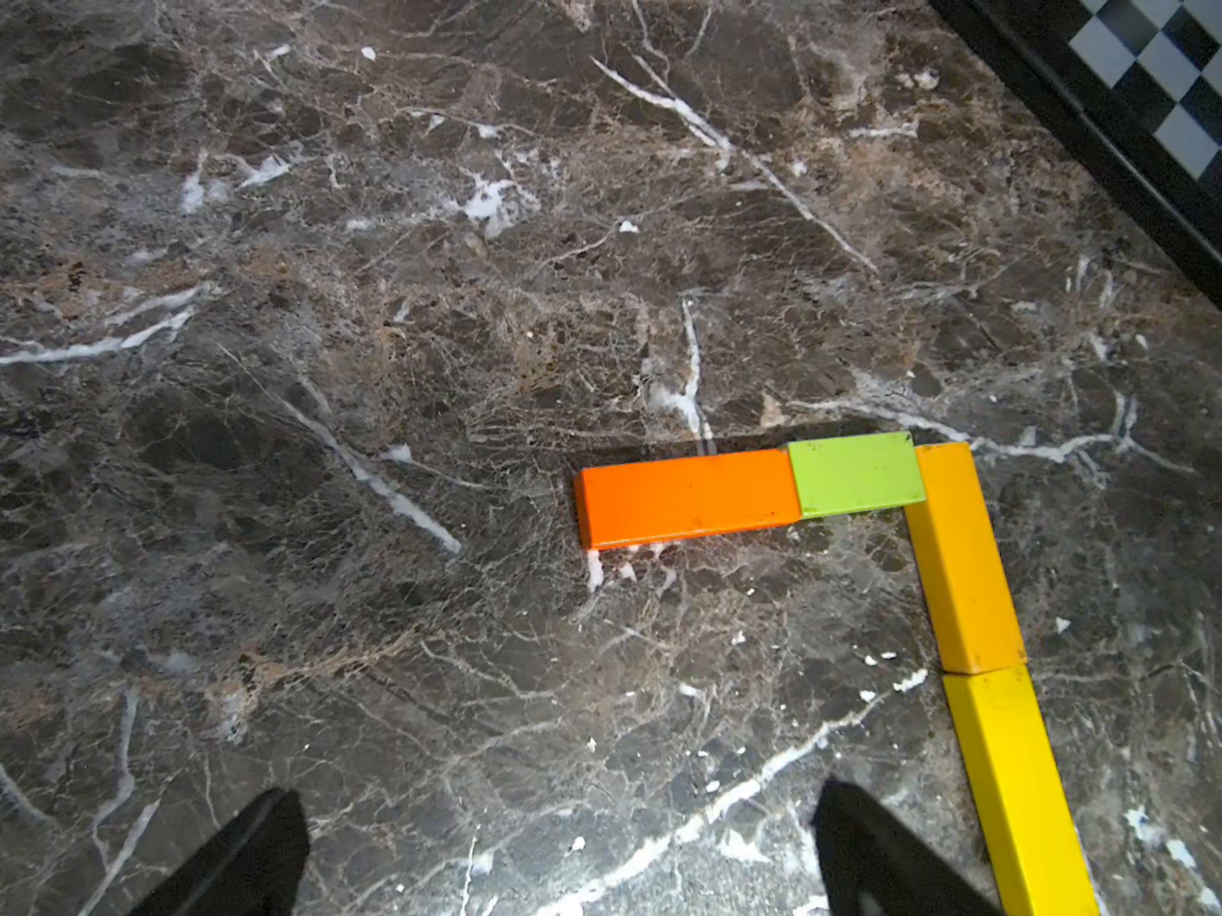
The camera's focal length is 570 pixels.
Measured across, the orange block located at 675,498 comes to 2.9 cm.
